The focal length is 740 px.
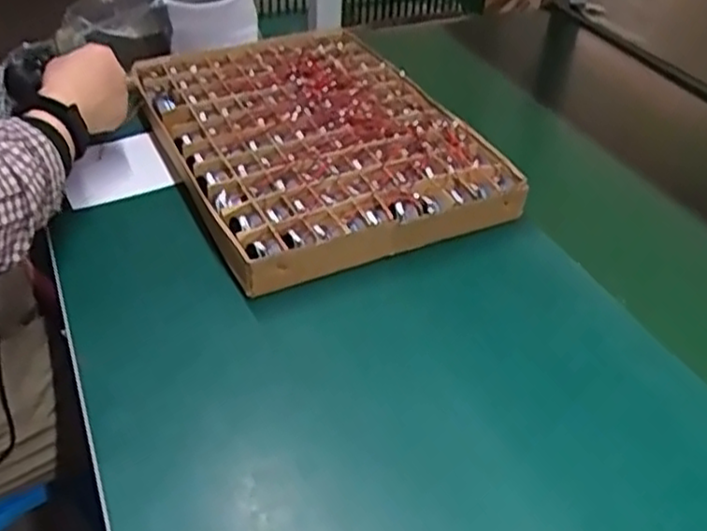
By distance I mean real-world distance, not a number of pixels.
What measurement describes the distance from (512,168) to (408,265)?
15.7 centimetres

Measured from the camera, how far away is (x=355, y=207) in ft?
2.24

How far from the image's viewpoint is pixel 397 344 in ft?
1.91

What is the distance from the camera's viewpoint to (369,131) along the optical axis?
2.604 feet

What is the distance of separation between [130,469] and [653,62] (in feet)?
3.36

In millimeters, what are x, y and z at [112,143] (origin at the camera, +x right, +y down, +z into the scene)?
(-267, -136, 818)

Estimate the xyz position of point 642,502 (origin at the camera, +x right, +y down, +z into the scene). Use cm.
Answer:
(19.6, 16.1, 49.9)

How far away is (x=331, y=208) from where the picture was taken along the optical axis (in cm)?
67.9

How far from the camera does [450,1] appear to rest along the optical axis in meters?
1.74

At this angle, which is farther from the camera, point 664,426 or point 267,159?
point 267,159

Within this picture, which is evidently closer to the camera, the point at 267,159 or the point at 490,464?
the point at 490,464

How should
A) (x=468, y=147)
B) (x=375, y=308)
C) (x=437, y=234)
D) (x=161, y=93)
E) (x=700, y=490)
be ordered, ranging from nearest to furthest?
(x=700, y=490), (x=375, y=308), (x=437, y=234), (x=468, y=147), (x=161, y=93)

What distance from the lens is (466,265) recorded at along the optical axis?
655mm

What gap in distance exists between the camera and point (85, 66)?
2.412 feet

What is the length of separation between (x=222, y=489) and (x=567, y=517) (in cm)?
23.2

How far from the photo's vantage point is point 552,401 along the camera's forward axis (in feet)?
1.78

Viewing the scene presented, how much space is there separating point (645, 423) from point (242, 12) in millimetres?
725

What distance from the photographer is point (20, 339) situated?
74.8 centimetres

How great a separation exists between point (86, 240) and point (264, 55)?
386mm

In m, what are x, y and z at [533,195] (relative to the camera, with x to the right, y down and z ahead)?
(0.342, -0.132, 1.399)

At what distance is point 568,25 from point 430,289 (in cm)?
80.3

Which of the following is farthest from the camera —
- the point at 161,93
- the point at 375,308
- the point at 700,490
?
the point at 161,93

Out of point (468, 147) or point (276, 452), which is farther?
point (468, 147)
